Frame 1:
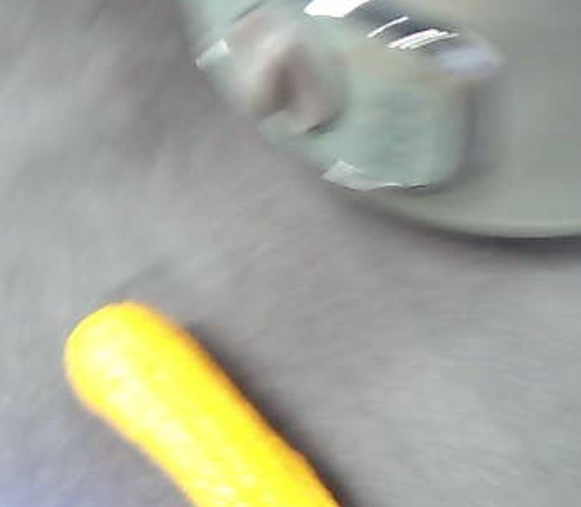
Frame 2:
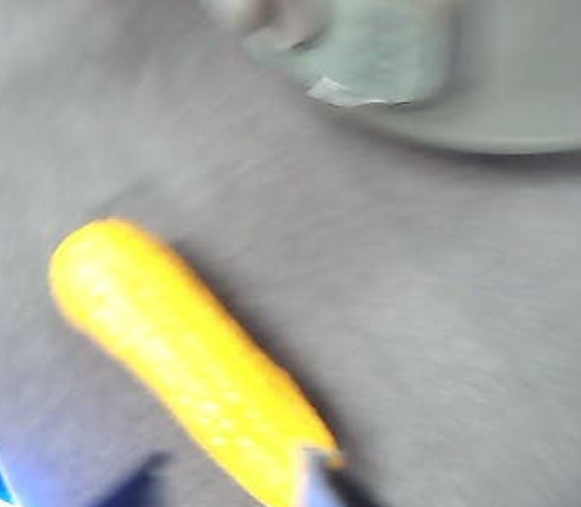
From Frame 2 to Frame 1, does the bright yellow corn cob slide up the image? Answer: no
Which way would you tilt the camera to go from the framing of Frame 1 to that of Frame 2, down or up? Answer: down
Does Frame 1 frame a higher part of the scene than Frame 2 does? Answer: yes
